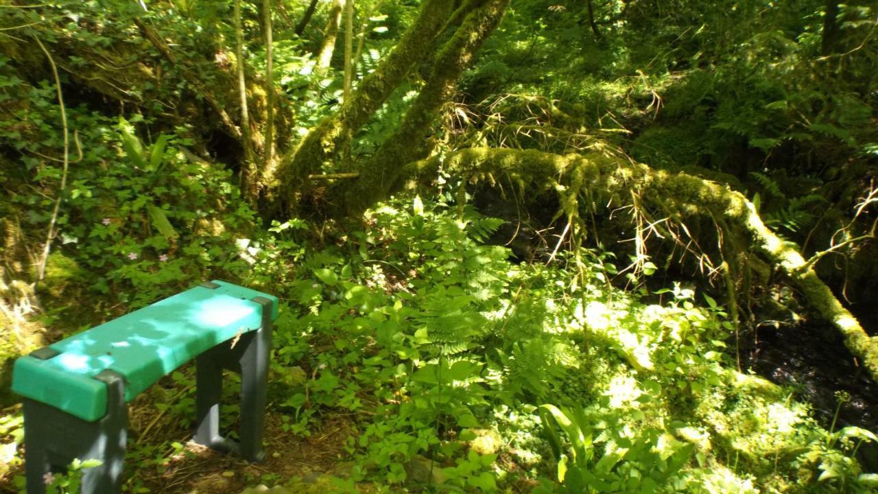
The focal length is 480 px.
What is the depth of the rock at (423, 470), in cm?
266.8
